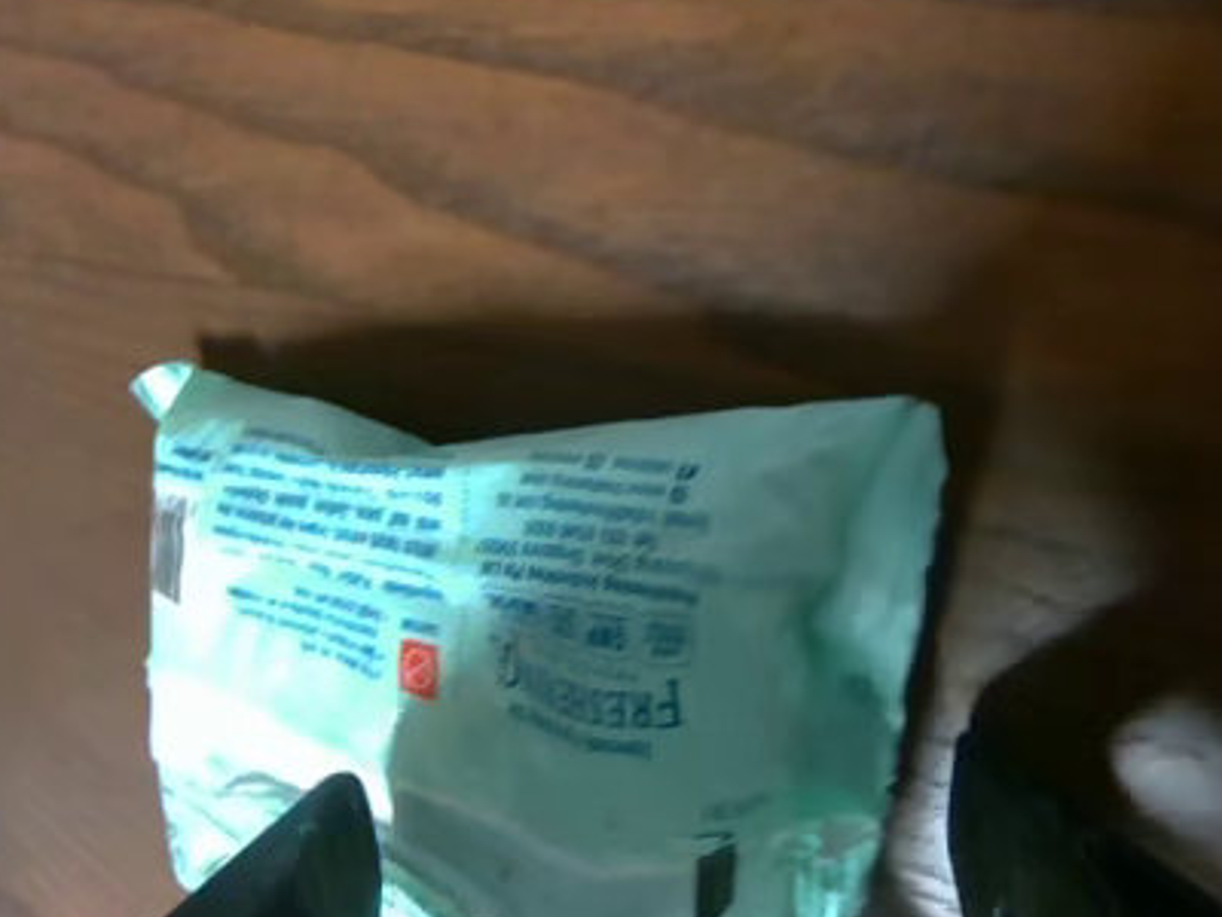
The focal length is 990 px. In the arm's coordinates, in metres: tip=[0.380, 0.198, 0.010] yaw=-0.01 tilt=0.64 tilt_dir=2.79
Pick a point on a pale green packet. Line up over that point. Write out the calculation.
Pale green packet: pixel (569, 628)
Where the gripper would land: (630, 839)
Gap right in the picture: about -0.006 m
Gap up in the picture: about 0.021 m
Picture right, in the arm's axes = (cos(yaw), sin(yaw)) = (cos(-0.01), sin(-0.01)) = (1.000, -0.010)
Picture up, in the arm's axes = (-sin(yaw), cos(yaw)) = (0.010, 1.000)
Move = gap right * picture right + gap up * picture up = -0.006 * (1.000, -0.010) + 0.021 * (0.010, 1.000) = (-0.006, 0.021) m
Target = tip + move = (0.380, 0.198) + (-0.006, 0.021) = (0.374, 0.219) m
Distance to move = sqrt((-0.006)^2 + 0.021^2) = 0.022 m
Lined up already (within 0.02 m)? 0.022 >= 0.02, so no
